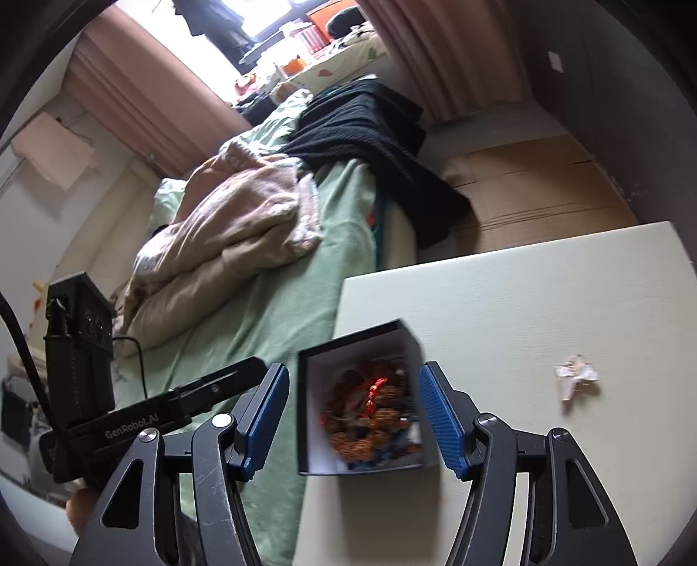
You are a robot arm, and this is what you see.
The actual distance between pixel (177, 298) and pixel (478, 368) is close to 567mm.
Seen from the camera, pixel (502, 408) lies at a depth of 180mm.
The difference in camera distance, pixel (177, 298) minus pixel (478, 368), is 285mm.
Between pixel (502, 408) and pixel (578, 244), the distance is 182mm.
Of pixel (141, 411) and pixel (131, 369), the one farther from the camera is pixel (131, 369).
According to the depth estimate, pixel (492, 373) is 199mm from the camera.
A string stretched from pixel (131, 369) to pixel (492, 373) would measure 1094mm.
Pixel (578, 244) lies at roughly 198mm from the camera.
